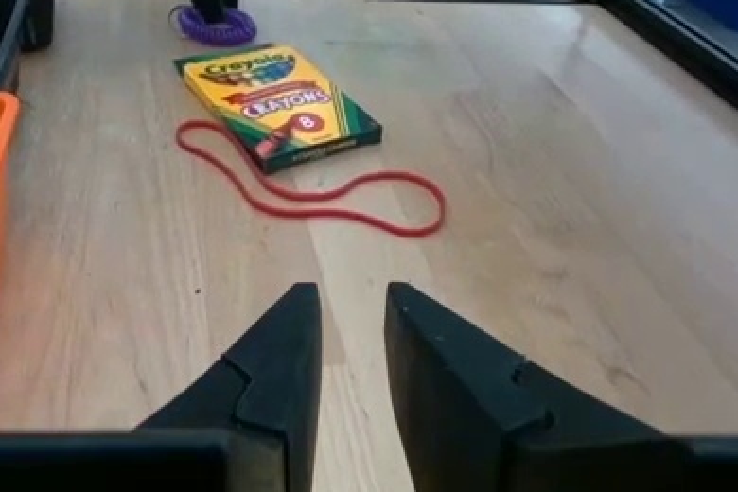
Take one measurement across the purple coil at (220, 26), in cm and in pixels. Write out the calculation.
Real span ~ 5.1 cm
Edges: (178, 25), (255, 28)
Span in pixels = sqrt((255 - 178)**2 + (28 - 25)**2) = 77 px
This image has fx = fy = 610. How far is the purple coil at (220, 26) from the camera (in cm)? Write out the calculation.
Depth = focal length * real span / span in pixels = 610 * 5.1 / 77 = 40.4 cm
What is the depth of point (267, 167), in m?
0.290
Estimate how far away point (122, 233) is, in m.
0.257
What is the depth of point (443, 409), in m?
0.075
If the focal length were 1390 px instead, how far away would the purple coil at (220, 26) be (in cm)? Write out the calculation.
Depth = focal length * real span / span in pixels = 1390 * 5.1 / 77 = 92.1 cm
